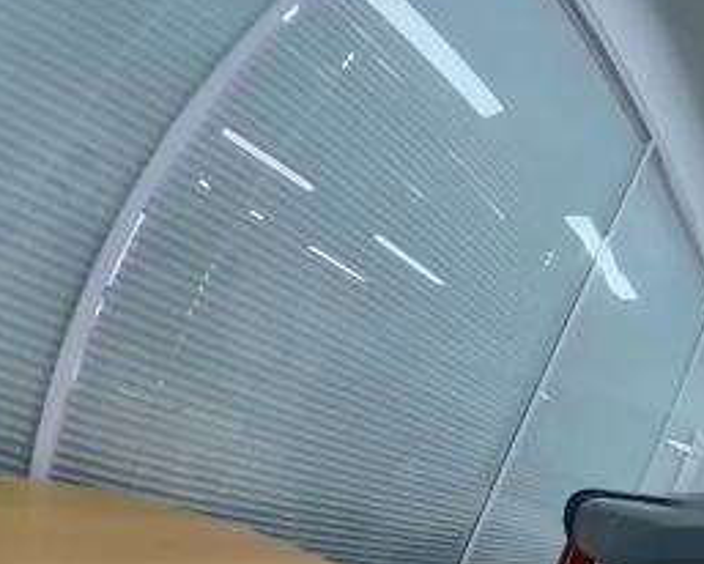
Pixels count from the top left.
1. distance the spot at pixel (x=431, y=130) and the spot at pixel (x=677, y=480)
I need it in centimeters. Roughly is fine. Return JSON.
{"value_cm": 236}
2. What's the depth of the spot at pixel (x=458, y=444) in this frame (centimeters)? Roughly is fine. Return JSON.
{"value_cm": 109}
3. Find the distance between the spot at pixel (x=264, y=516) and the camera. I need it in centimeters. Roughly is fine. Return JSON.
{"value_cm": 88}
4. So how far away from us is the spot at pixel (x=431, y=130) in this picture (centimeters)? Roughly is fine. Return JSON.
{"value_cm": 105}
